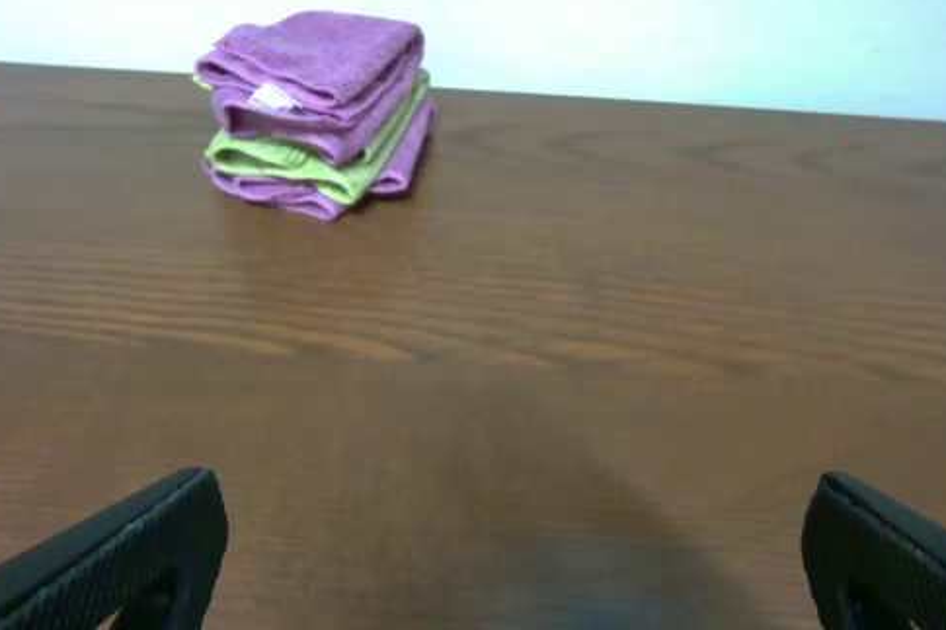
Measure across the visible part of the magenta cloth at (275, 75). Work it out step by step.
True span ≈ 12.6 cm
Opposite edges: (198, 61), (402, 98)
Span in the image = √((402 - 198)² + (98 - 61)²) = 207 px
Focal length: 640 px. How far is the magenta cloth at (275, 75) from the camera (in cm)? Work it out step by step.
Depth = focal length × true span / span in the image = 640 × 12.6 / 207 = 39.0 cm
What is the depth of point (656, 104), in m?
0.597
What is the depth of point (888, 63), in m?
0.591
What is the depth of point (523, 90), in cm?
61.1
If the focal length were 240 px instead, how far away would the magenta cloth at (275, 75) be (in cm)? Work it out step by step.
Depth = focal length × true span / span in the image = 240 × 12.6 / 207 = 14.6 cm
